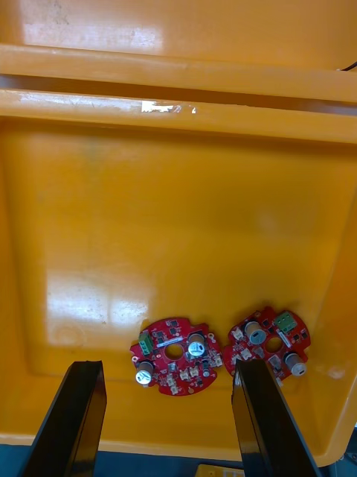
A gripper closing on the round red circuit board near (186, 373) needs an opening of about 77 millimetres.
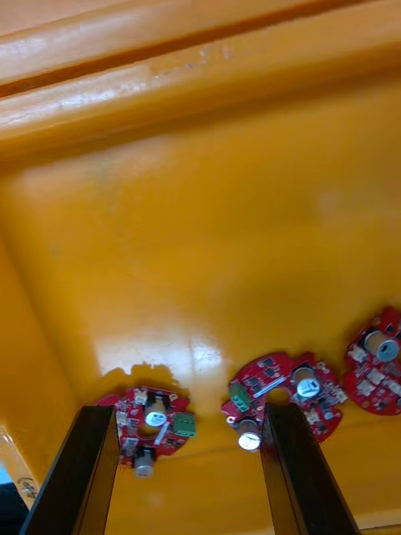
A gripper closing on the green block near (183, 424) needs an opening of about 17 millimetres.
